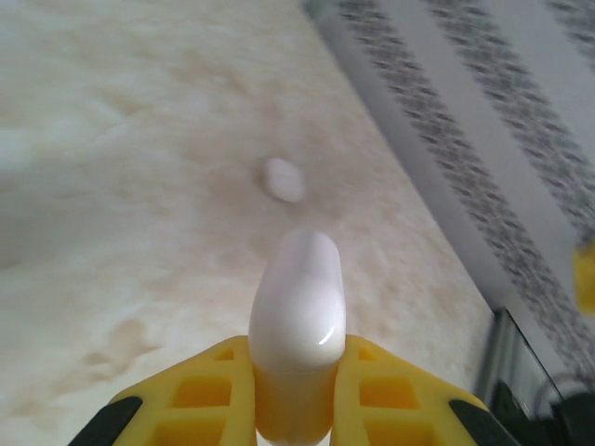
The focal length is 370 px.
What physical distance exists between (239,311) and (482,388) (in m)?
0.41

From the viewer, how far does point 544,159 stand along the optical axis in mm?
620

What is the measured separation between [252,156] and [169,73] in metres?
0.11

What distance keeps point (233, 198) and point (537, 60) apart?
577mm

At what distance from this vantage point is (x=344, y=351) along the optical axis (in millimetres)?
80

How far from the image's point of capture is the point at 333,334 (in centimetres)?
7.8

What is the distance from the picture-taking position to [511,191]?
65.9 cm

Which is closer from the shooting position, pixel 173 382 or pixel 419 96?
pixel 173 382

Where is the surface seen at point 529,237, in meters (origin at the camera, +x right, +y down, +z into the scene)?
(0.435, 0.021, 0.662)

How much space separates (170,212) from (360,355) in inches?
9.28

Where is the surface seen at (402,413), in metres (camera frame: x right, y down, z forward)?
(0.018, 0.030, 0.059)

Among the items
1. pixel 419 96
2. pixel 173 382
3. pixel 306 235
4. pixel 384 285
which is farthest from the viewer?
pixel 419 96

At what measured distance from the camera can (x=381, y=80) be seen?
0.74m

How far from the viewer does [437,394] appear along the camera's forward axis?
6.4cm

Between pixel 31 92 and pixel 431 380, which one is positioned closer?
pixel 431 380

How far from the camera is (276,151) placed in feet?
1.39

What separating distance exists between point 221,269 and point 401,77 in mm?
600

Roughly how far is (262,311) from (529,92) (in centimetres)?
71.0

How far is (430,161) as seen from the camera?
72.5 cm

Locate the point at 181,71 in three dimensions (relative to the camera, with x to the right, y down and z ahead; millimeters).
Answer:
(-113, -160, 375)

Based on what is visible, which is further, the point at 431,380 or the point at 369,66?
the point at 369,66

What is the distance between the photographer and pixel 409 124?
0.73 meters

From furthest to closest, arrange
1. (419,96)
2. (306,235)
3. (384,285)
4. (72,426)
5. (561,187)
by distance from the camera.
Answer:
1. (419,96)
2. (561,187)
3. (384,285)
4. (72,426)
5. (306,235)
